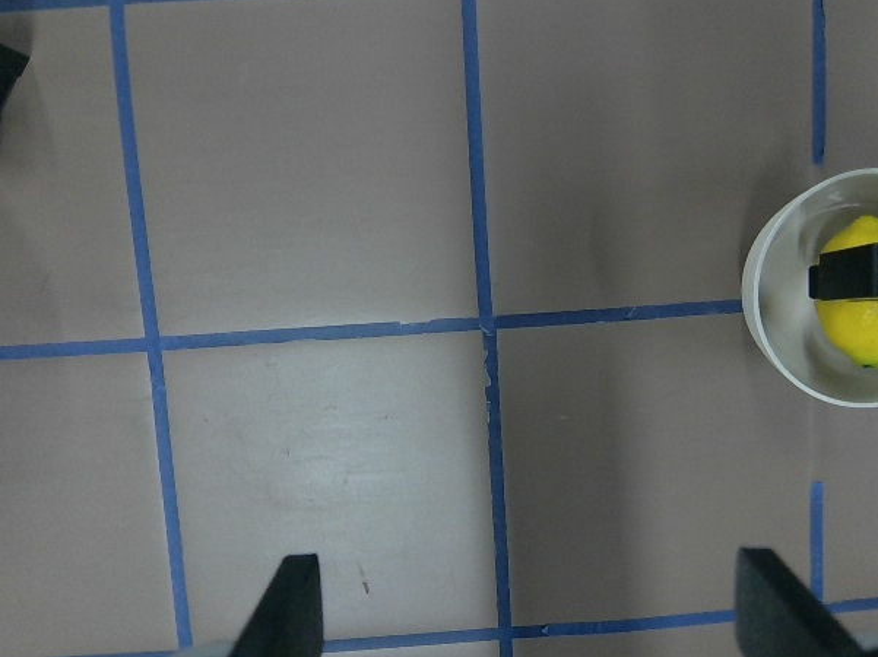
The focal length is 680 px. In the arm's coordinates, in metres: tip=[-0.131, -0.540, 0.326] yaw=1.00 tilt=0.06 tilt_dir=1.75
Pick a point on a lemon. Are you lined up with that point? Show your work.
Lemon: pixel (871, 330)
Where the gripper would land: (472, 368)
Error right in the image ≈ 0.253 m
Error up in the image ≈ 0.027 m
Image right, in the arm's axes = (cos(yaw), sin(yaw)) = (cos(1.00), sin(1.00)) = (0.540, 0.841)
Image up, in the arm's axes = (-sin(yaw), cos(yaw)) = (-0.841, 0.540)
Move = error right × image right + error up × image up = 0.253 × (0.540, 0.841) + 0.027 × (-0.841, 0.540) = (0.114, 0.227) m
New position = tip + move = (-0.131, -0.540) + (0.114, 0.227) = (-0.017, -0.313) m
Distance to move = √(0.114² + 0.227²) = 0.254 m
Lined up (within 0.02 m)? 0.254 ≥ 0.02, so no
